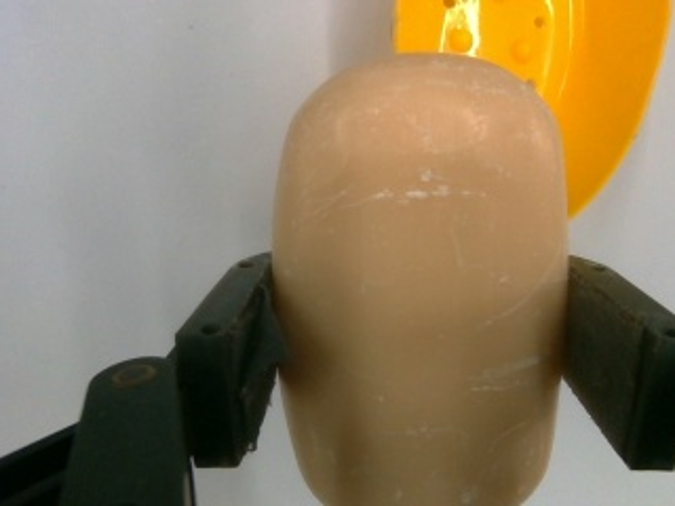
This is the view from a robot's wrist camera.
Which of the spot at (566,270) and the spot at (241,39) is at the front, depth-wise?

spot at (566,270)

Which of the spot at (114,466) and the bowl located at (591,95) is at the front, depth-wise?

spot at (114,466)

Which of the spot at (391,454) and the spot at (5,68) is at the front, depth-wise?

spot at (391,454)

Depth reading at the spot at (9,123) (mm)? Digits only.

179

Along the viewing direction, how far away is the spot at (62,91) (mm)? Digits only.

178

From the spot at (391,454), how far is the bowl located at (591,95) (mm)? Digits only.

151

